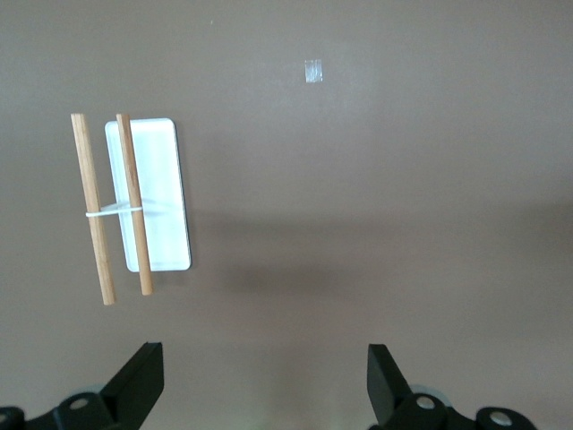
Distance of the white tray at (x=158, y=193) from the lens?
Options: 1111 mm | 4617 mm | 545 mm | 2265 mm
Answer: 545 mm
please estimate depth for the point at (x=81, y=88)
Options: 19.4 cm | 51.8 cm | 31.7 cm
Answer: 51.8 cm
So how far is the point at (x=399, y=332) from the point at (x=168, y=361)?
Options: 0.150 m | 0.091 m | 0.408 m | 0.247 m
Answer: 0.408 m
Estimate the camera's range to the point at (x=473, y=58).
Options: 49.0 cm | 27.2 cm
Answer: 49.0 cm
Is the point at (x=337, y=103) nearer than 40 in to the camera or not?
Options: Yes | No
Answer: Yes
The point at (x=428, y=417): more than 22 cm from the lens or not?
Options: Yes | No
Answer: No
